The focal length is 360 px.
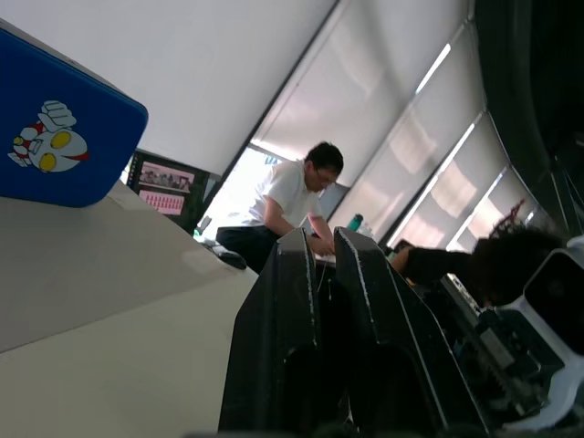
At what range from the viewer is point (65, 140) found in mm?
472

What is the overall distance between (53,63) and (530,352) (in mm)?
524

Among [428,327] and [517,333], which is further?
[517,333]

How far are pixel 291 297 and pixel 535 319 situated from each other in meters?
0.167

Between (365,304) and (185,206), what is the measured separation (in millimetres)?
1087

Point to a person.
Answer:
(289,209)

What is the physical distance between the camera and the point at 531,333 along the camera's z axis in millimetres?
172

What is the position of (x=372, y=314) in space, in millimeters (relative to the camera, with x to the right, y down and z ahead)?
(13, 16, 61)

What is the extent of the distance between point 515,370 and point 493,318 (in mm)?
26

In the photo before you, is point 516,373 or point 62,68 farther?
point 62,68

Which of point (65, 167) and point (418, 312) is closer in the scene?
point (418, 312)

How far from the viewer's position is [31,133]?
435 mm

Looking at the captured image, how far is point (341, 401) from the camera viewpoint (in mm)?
69

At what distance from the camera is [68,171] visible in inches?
19.59

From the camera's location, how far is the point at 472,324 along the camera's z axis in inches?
7.44

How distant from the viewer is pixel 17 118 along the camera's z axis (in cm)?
41.5

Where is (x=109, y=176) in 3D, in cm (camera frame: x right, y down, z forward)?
(-28.5, -6.4, 55.6)

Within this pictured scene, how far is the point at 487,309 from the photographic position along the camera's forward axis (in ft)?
0.625
